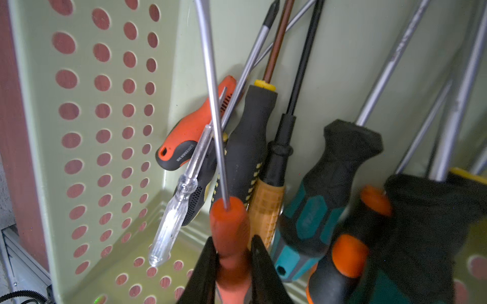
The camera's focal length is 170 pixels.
Question: move needed by the fingertips to reach the long-shafted screwdriver at (247, 141), gripper frame
(a) 0.5 cm right / 4.5 cm up / 3.4 cm forward (b) 0.5 cm right / 4.5 cm down / 3.4 cm forward
Answer: (a)

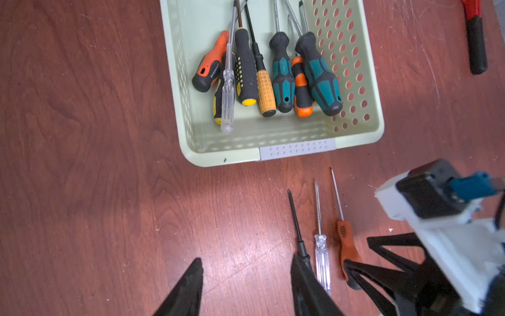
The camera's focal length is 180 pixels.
Question: move needed by the fingertips to reach the light green bin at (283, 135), gripper frame
(a) 4.8 cm right / 0.3 cm up / 17.9 cm forward (b) 4.8 cm left / 0.3 cm up / 17.9 cm forward
Answer: (a)

